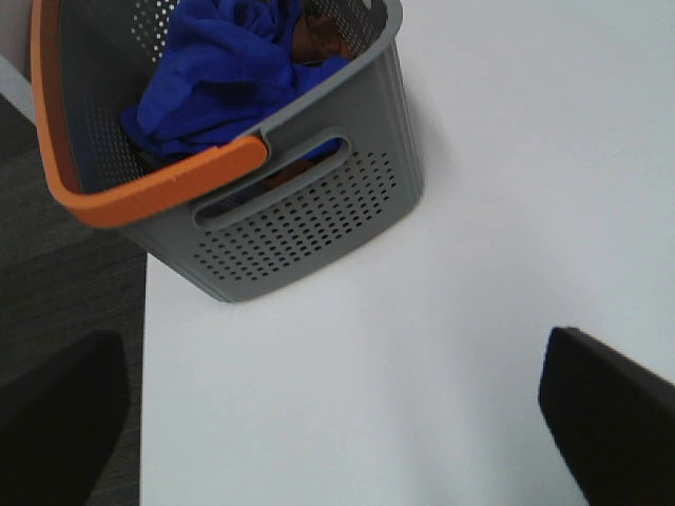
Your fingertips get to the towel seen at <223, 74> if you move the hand 4.1 inches to the left, 1.3 inches up and 17.0 inches forward.
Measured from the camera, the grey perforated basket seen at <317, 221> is 16.5 inches away.
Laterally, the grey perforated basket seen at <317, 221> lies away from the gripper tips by 0.4 inches to the left.
